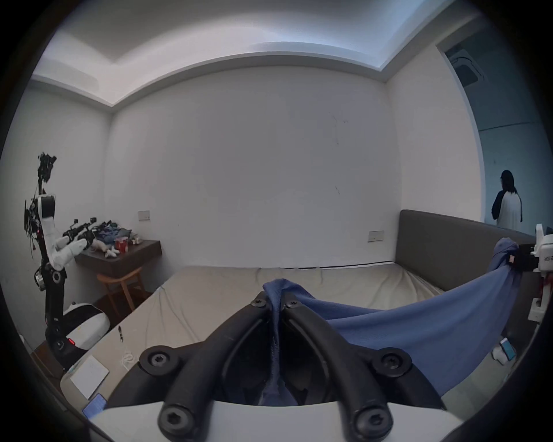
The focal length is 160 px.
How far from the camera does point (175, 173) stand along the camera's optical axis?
3.987 feet

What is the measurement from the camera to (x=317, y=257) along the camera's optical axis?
1.31 metres

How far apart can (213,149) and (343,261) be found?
1.44 meters

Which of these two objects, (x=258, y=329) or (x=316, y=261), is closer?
(x=258, y=329)

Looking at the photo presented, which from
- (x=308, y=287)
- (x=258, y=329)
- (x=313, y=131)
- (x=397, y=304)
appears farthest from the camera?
(x=313, y=131)

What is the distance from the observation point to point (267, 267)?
1.33 meters

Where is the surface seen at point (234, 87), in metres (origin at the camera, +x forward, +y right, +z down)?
(1.105, -0.379, -1.191)

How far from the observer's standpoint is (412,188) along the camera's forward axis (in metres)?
1.08

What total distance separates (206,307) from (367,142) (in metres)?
1.69

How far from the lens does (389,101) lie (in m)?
1.07

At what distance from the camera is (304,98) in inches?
43.91

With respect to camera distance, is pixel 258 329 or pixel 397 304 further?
pixel 397 304

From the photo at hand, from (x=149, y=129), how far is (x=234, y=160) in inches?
41.40

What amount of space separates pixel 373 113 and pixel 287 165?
3.221ft

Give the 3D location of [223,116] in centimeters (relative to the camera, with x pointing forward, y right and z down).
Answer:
(114.7, -44.3, -88.4)

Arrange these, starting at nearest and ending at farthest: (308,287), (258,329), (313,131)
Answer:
1. (258,329)
2. (308,287)
3. (313,131)

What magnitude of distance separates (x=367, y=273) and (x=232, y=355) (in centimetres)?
135.1

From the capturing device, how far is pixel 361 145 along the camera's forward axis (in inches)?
46.01

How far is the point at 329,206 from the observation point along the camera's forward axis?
49.21 inches

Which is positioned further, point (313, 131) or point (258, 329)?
point (313, 131)

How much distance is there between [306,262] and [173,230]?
120.4cm

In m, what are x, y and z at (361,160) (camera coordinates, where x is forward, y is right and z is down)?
(1.188, 0.702, -0.513)

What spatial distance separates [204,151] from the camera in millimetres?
1191
